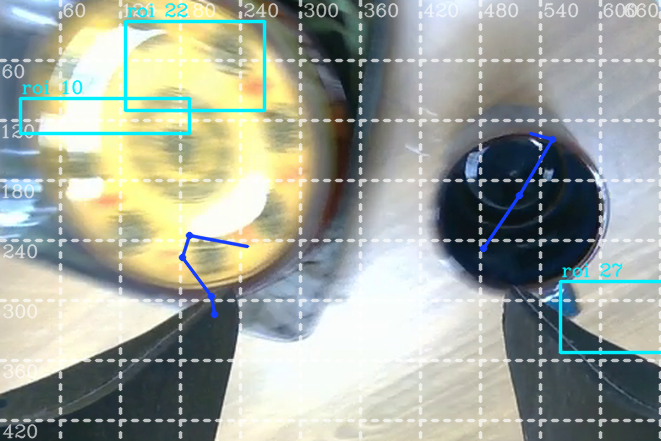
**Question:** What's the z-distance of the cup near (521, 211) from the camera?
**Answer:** 262 millimeters

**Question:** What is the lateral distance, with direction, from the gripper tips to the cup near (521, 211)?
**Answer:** 69 millimeters to the right

